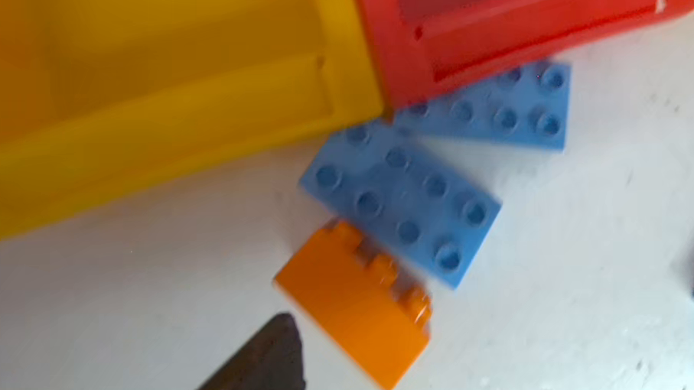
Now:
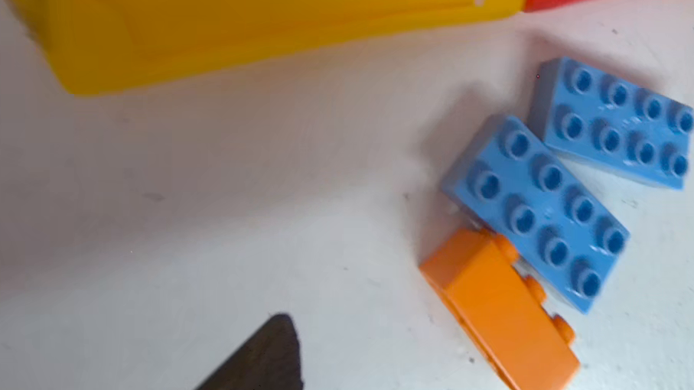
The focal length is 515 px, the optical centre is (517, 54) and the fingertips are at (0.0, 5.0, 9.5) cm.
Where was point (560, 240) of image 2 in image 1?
[408, 218]
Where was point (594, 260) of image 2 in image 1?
[459, 234]
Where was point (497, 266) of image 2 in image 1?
[329, 251]
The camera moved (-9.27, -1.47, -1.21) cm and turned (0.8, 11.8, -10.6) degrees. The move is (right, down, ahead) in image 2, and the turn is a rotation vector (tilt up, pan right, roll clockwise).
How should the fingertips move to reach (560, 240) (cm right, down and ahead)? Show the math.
Same point in image 1: (408, 218)
Lens distortion: small
With the camera's turn undone = (408, 218) rotated by (-0.8, -11.8, 10.6) degrees = (258, 204)
Shift in x = 258 - 560 = -302 px
Pixels from centre = 258 - 517 = -259 px
Depth = (focal length × move right - pixels from centre × move ahead) / shift = (515 × (-9.27) - (-259) × (-1.21)) / (-302) = (-4774.05 - 313.39) / (-302) = -5087.44 / (-302) = 16.8 cm
Right of the camera ≈ 1.4 cm
Down from the camera ≈ 5.7 cm
From the fingertips = (right, down, depth) - fingertips = (1.4, 5.7, 16.8) - (0.0, 5.0, 9.5) = (1.4, 0.7, 7.3) cm
Would the fingertips close on that exact spot? no
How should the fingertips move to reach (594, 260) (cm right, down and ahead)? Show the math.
Same point in image 1: (459, 234)
Lens distortion: small
With the camera's turn undone = (459, 234) rotated by (-0.8, -11.8, 10.6) degrees = (312, 227)
Shift in x = 312 - 594 = -282 px
Pixels from centre = 312 - 517 = -205 px
Depth = (focal length × move right - pixels from centre × move ahead) / shift = (515 × (-9.27) - (-205) × (-1.21)) / (-282) = (-4774.05 - 248.05) / (-282) = -5022.1 / (-282) = 17.8 cm
Right of the camera ≈ 2.7 cm
Down from the camera ≈ 6.7 cm
From the fingertips = (right, down, depth) - fingertips = (2.7, 6.7, 17.8) - (0.0, 5.0, 9.5) = (2.7, 1.7, 8.3) cm
Would the fingertips close on that exact spot? no
